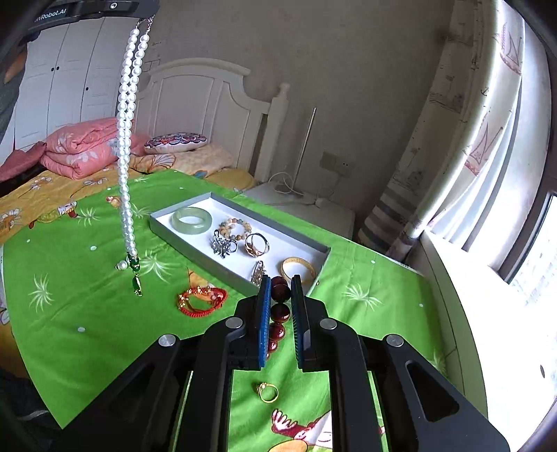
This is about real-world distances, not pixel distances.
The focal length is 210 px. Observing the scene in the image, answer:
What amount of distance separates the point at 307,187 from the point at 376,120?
1.755 ft

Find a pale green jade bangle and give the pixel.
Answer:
[191, 220]

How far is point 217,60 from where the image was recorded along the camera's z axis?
0.97 m

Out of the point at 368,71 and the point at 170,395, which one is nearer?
the point at 170,395

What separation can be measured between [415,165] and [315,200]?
1.672ft

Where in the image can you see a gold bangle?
[298,269]

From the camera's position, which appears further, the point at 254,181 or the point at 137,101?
the point at 137,101

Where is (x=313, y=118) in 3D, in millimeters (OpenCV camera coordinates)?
(163, -555, 960)

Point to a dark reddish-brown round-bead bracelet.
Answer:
(280, 298)

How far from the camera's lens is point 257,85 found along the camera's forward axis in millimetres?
1034

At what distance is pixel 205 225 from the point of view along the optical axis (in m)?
0.37

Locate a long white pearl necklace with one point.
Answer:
[126,146]

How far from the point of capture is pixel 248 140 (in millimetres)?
1153

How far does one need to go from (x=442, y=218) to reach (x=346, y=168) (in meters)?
0.64

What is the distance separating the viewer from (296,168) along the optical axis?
43.94 inches

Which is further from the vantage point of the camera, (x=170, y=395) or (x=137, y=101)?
(x=137, y=101)

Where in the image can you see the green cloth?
[70, 271]

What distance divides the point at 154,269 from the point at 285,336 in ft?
0.67

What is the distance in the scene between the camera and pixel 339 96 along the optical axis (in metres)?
0.92

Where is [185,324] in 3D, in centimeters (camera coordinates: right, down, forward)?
(-11.2, 11.1, 21.7)

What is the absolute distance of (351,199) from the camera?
1.11 metres

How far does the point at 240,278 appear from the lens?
0.27m

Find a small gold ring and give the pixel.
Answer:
(267, 392)
